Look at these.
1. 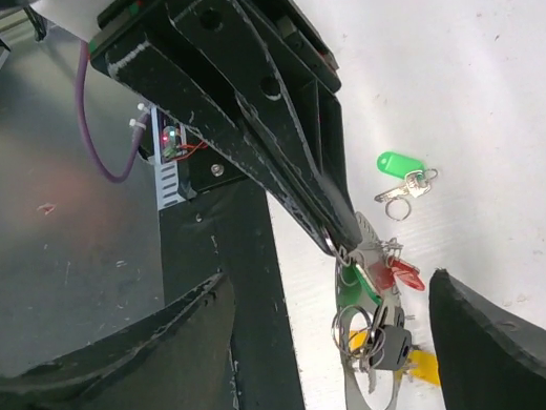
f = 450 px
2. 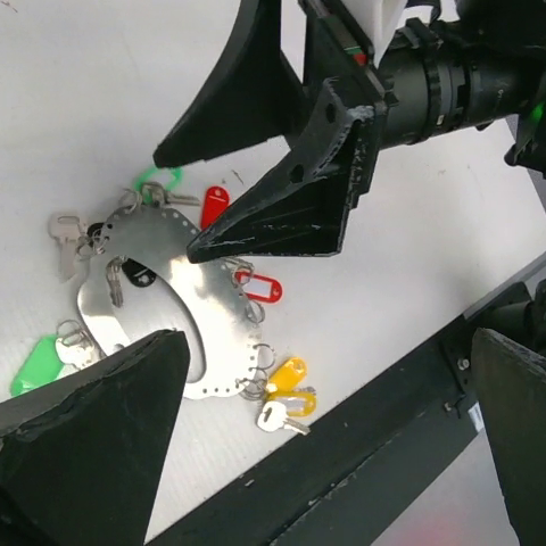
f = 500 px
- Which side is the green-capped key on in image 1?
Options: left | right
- right
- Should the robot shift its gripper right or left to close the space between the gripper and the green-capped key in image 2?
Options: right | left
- left
